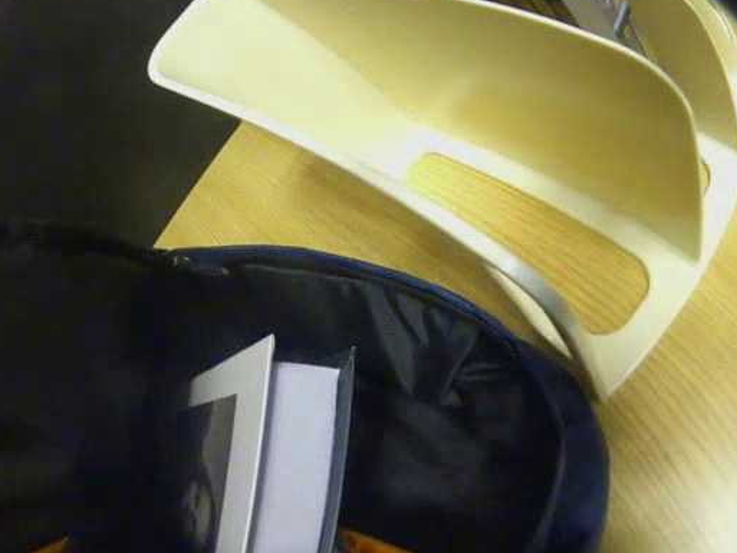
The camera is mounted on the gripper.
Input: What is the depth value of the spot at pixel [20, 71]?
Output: 11.1 inches
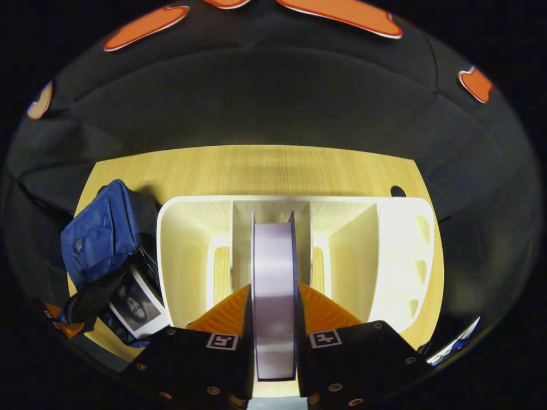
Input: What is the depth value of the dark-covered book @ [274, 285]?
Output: 4.7 inches
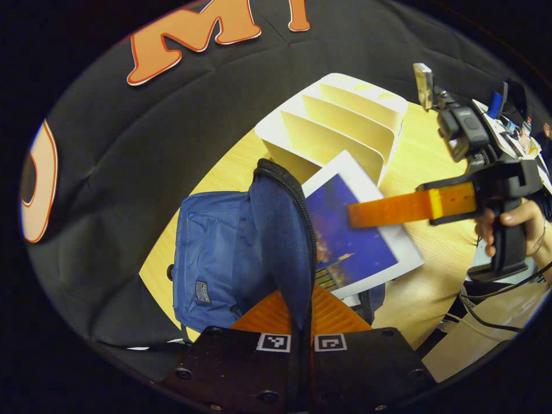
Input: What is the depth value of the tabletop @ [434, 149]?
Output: 13.3 inches
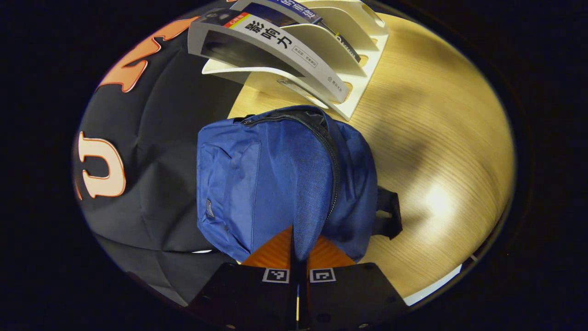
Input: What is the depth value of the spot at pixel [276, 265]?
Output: 2.9 inches
